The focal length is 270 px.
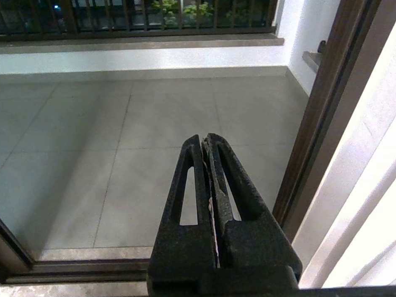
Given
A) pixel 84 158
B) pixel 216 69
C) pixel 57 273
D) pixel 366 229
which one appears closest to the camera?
pixel 366 229

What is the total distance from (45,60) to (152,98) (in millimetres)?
913

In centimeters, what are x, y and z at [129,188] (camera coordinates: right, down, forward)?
(-30.2, 17.7, 117.3)

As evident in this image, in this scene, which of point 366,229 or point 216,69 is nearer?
point 366,229

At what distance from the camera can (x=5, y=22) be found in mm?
1850

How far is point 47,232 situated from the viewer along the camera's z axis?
1.027m

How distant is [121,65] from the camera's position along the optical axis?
75.80 inches

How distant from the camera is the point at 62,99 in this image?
1.626 metres

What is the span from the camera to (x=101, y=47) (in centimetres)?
184.7

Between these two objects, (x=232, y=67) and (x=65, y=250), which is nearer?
(x=65, y=250)

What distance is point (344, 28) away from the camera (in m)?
0.474

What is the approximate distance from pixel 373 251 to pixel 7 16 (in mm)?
2421

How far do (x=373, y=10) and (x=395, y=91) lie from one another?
0.130 m

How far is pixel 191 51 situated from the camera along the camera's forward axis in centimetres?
191.1

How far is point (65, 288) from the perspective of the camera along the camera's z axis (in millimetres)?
916

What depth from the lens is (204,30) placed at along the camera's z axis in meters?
2.036

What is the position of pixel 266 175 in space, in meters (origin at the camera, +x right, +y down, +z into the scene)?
(0.301, 0.123, 1.220)

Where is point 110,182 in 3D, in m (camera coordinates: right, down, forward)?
(-0.396, 0.156, 1.194)

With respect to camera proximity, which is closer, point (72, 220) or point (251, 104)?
point (72, 220)

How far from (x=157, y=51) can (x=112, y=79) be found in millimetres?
387

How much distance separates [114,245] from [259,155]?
750 millimetres

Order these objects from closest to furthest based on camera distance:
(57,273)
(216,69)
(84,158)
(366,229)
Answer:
(366,229)
(57,273)
(84,158)
(216,69)

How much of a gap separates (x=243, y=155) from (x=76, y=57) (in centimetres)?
139.1
